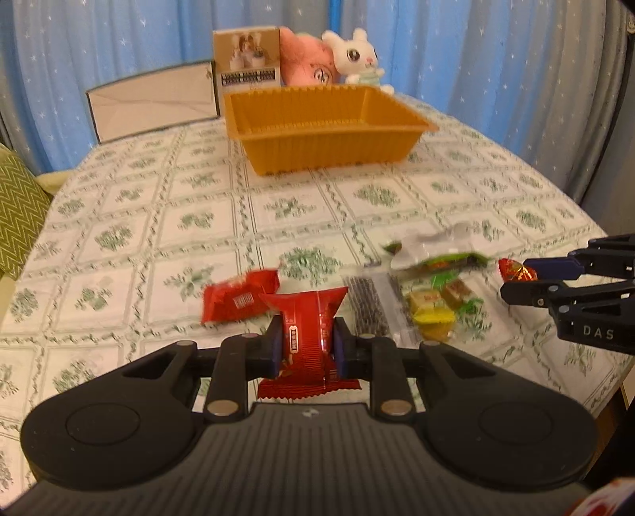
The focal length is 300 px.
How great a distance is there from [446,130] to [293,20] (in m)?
0.499

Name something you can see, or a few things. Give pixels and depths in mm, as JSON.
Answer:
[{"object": "red snack packet", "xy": [308, 334], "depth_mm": 135}]

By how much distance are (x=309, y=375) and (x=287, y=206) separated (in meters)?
0.215

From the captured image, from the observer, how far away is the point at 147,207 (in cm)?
31.4

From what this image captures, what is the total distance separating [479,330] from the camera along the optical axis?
20.0 cm

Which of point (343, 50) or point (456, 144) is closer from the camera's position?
point (456, 144)

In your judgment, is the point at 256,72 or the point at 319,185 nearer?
the point at 319,185

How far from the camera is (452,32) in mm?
665

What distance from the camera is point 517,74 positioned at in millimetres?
726

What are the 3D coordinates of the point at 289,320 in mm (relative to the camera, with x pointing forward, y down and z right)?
(141, 34, -10)

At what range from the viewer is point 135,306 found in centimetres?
21.3

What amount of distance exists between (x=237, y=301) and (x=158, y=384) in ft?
0.441

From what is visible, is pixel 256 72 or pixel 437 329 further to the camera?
pixel 256 72

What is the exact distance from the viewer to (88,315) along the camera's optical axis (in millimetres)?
201

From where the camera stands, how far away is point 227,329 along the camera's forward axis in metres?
0.204

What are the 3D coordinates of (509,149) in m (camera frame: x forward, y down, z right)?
(0.965, -0.419, 0.821)

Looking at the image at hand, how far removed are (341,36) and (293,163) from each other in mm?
579

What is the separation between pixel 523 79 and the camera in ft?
2.427
